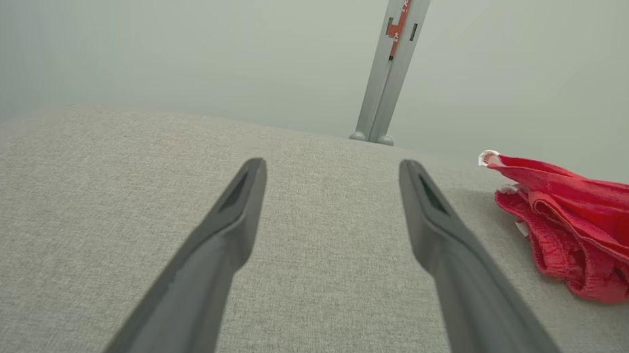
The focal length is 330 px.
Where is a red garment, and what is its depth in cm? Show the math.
Location: (588, 217)
Edges: (572, 291), (600, 181)
Size in the image = sqrt((600 - 572)^2 + (291 - 181)^2) = 114 px
True size: about 9.7 cm
Distance = focal length * true size / size in the image = 330 * 9.7 / 114 = 28.1 cm
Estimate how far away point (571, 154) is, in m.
0.834
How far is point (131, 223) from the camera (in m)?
0.252
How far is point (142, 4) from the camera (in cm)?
64.6
